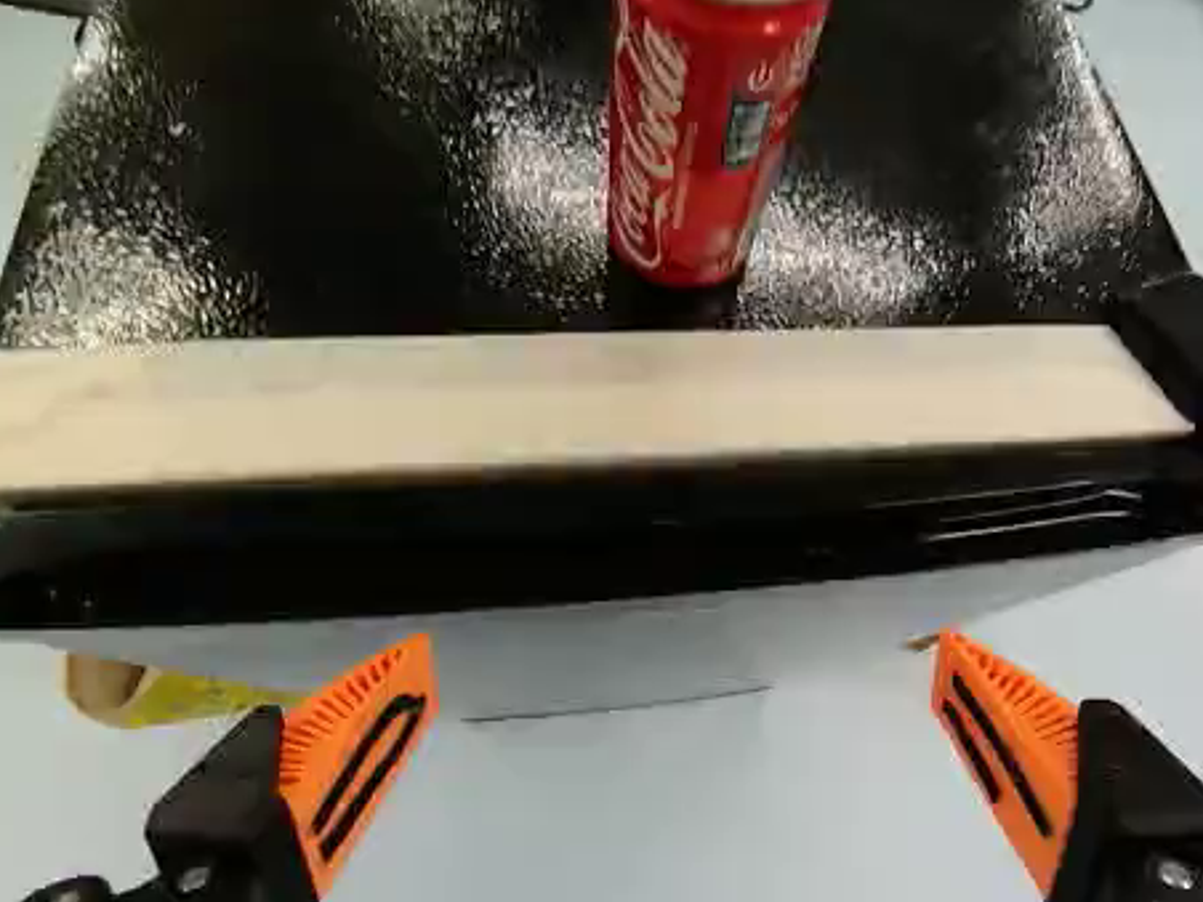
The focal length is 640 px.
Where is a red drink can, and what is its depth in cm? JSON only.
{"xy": [719, 99], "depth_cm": 17.2}
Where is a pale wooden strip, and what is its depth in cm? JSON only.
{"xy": [576, 411], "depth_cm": 22.0}
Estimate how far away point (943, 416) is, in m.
0.239
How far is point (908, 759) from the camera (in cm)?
99.9
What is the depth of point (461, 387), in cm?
21.7
